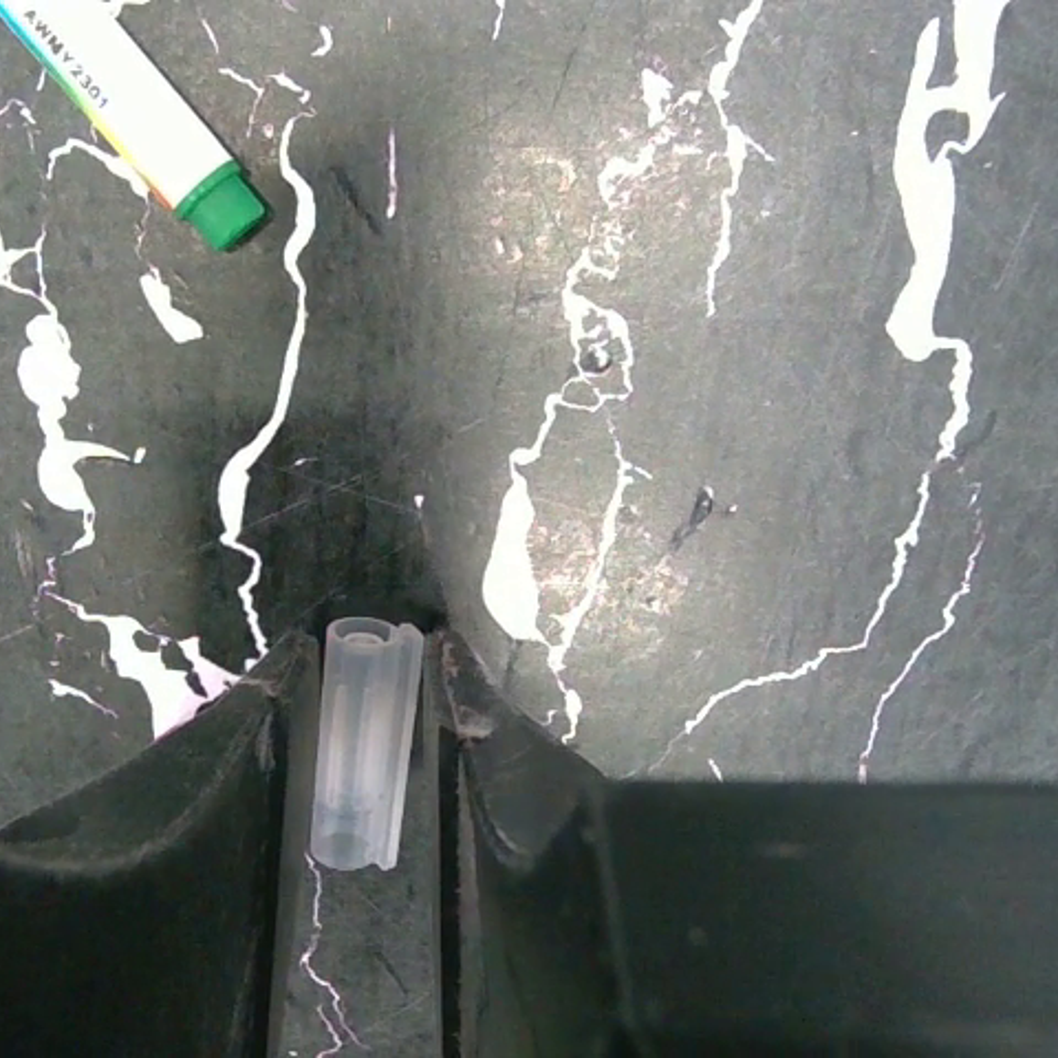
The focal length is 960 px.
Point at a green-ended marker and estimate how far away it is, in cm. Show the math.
Pixel: (100, 42)
Edges: (102, 132), (164, 78)
Size in the image = sqrt((164 - 102)^2 + (132 - 78)^2) = 82 px
True size ≈ 1.0 cm
Depth = focal length * true size / size in the image = 960 * 1.0 / 82 = 11.7 cm
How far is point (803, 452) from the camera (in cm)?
14.6
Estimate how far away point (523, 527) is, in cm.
14.8
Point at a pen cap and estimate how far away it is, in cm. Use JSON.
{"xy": [371, 649], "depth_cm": 14.7}
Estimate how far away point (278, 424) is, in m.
0.141
